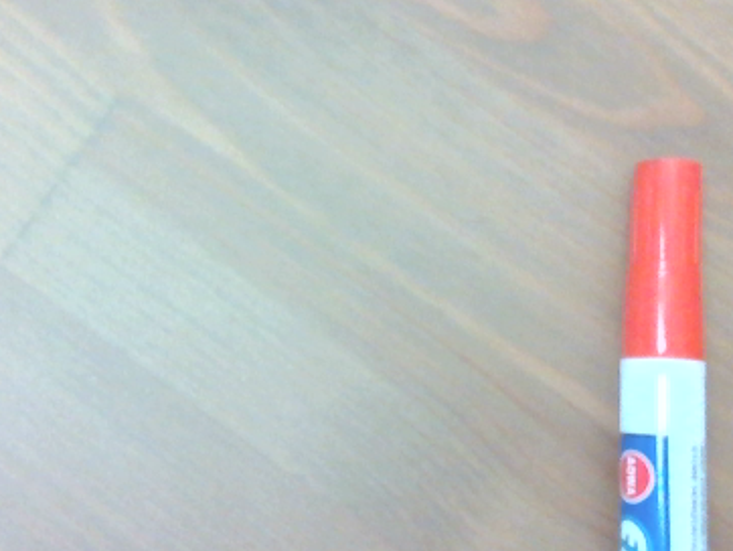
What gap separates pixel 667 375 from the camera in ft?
0.78

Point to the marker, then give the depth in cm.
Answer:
(661, 440), 23.6 cm

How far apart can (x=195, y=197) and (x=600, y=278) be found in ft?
0.28

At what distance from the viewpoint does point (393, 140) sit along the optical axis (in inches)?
10.08

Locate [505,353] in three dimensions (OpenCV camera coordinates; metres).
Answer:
(0.028, 0.016, 0.254)

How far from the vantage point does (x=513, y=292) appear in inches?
10.05

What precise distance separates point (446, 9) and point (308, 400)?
0.285 ft

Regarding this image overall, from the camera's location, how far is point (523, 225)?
257 mm

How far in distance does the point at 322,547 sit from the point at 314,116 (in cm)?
8.8

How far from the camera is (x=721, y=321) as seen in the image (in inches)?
10.19

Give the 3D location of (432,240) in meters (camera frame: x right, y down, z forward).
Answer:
(0.014, -0.007, 0.255)

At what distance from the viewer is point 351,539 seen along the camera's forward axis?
247 millimetres

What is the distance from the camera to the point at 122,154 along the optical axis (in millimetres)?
250

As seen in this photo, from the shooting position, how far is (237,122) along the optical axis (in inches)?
9.96
